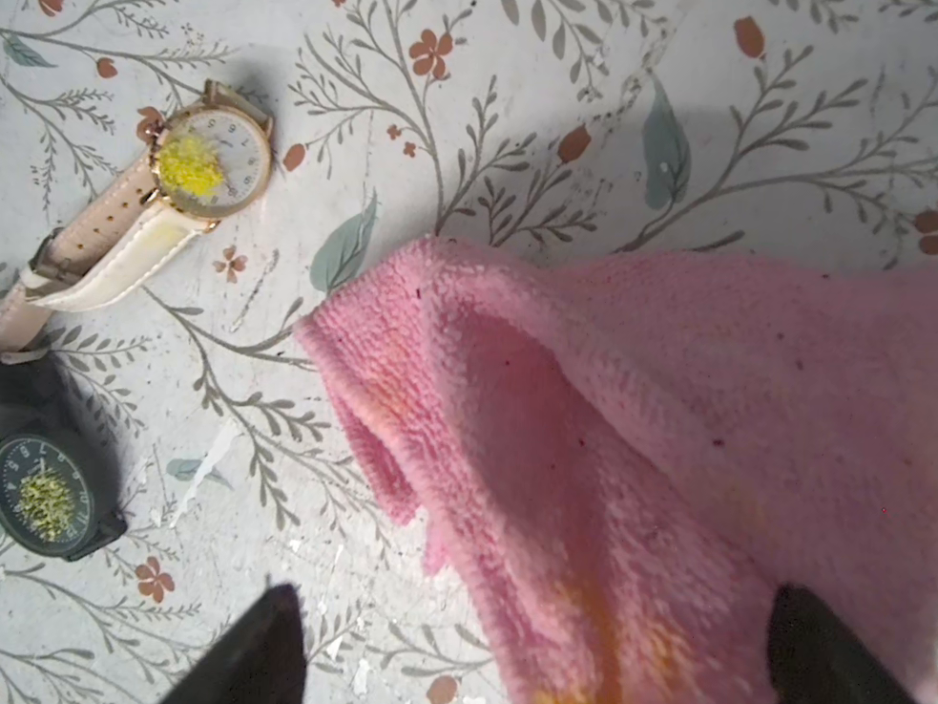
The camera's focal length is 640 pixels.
<question>If I want the fingers aimed exactly at the cream watch at (213, 160), how do I shift them without going forward, in cm? Answer in a sentence.</question>
<answer>The offset is 9.5 cm to the left and 3.0 cm up.</answer>
<question>Where is the loose dark watch at (46, 493) left-right relative to the gripper fingers, and how far, in cm? Tell me briefly.</question>
<answer>Best guess: 16.0 cm to the left.</answer>
<question>After going 20 cm forward, am I still short of the cream watch at (213, 160)?</question>
<answer>no</answer>
<question>What's the camera depth reading for the loose dark watch at (46, 493), in cm? Tell me briefly.</question>
<answer>Somewhere near 20.4 cm.</answer>
